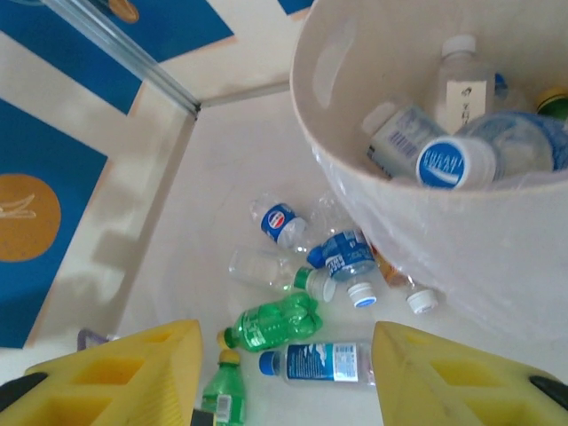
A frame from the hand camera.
<question>Which lateral direction decreases the gripper's distance from the blue label at 324,362?</question>
<answer>right</answer>
<question>gripper goes 100 millimeters forward, fingertips past the cream bin at 305,98?</question>
<answer>nope</answer>
<question>Looking at the cream bin at 305,98, would the blue label at 324,362 have to come closer to the camera or go farther from it to end up there?</question>
<answer>closer</answer>
<question>In which horizontal direction in the image should the gripper be moved to line up with the cream bin at 305,98?</question>
<answer>right</answer>
<question>In the frame, which way do you look from the blue label at 324,362 to find the cream bin at 305,98: down or up?</question>
<answer>up</answer>
